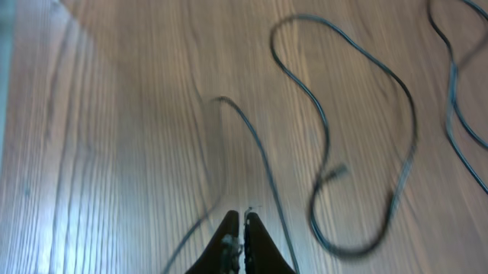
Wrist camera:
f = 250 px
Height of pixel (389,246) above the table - 0.0 centimeters
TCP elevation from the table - 24.3 centimeters
